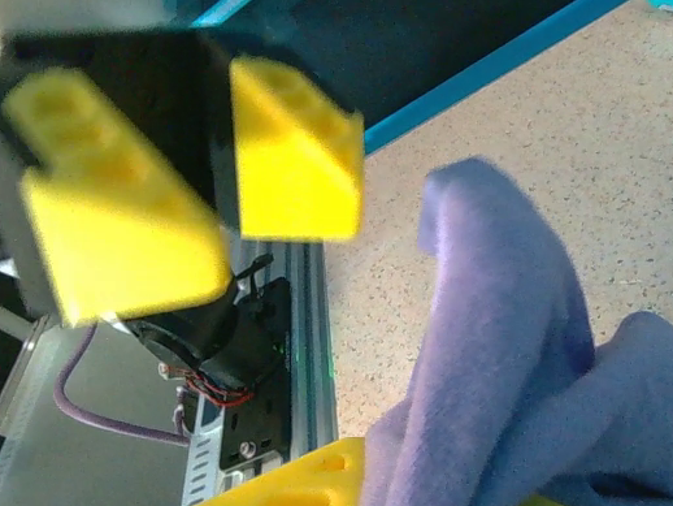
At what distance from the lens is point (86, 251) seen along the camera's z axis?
0.333 ft

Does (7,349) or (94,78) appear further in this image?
(7,349)

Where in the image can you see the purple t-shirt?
(521, 388)

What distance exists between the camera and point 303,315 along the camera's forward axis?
19.70 inches

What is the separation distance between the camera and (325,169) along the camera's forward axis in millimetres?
135

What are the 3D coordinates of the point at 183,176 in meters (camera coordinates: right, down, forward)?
(-0.052, -0.026, 0.177)

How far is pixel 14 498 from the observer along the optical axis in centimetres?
60.5

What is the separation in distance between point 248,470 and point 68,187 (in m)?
0.375

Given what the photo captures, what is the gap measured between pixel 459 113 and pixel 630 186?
233 mm

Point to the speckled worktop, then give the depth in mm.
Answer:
(625, 167), 385 mm

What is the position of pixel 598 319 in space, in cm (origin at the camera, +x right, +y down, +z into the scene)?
(17.2, 4.3, 32.2)

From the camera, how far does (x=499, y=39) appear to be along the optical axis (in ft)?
2.009

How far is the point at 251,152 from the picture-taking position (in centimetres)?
15.8

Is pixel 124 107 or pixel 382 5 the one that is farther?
pixel 382 5

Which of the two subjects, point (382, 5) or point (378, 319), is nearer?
point (378, 319)

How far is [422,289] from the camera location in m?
0.431

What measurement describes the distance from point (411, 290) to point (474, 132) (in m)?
0.197

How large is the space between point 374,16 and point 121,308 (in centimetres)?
56.4

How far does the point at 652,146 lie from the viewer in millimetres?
381
